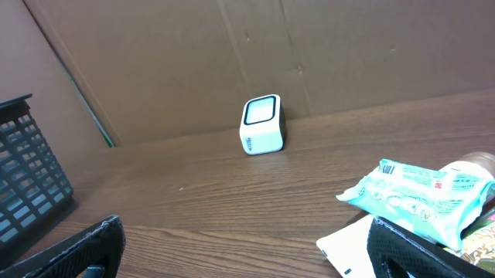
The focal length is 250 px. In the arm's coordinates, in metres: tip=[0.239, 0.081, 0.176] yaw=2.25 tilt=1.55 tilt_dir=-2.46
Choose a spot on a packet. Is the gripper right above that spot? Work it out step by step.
Packet: pixel (430, 200)
Where the gripper would land: below the image
Offset right in the image ≈ 0.137 m
Offset up in the image ≈ 0.113 m
Image right, in the arm's axes = (cos(yaw), sin(yaw)) = (cos(2.25), sin(2.25)) = (-0.628, 0.778)
Image up, in the arm's axes = (-sin(yaw), cos(yaw)) = (-0.778, -0.628)
Move = offset right · image right + offset up · image up = 0.137 · (-0.628, 0.778) + 0.113 · (-0.778, -0.628) = (-0.174, 0.036) m
Goal = tip + move = (0.239, 0.081) + (-0.174, 0.036) = (0.065, 0.117) m
Distance to move = √((-0.174)² + 0.036²) = 0.178 m
Lined up (within 0.02 m)? 0.178 ≥ 0.02, so no
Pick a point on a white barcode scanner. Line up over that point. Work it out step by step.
White barcode scanner: pixel (261, 130)
Where the gripper would land: below the image
Offset right in the image ≈ -0.015 m
Offset up in the image ≈ 0.411 m
Image right, in the arm's axes = (cos(yaw), sin(yaw)) = (cos(2.25), sin(2.25)) = (-0.628, 0.778)
Image up, in the arm's axes = (-sin(yaw), cos(yaw)) = (-0.778, -0.628)
Move = offset right · image right + offset up · image up = -0.015 · (-0.628, 0.778) + 0.411 · (-0.778, -0.628) = (-0.310, -0.270) m
Goal = tip + move = (0.239, 0.081) + (-0.310, -0.270) = (-0.071, -0.189) m
Distance to move = √((-0.310)² + (-0.270)²) = 0.411 m
Lined up to begin with (within 0.02 m)? 0.411 ≥ 0.02, so no
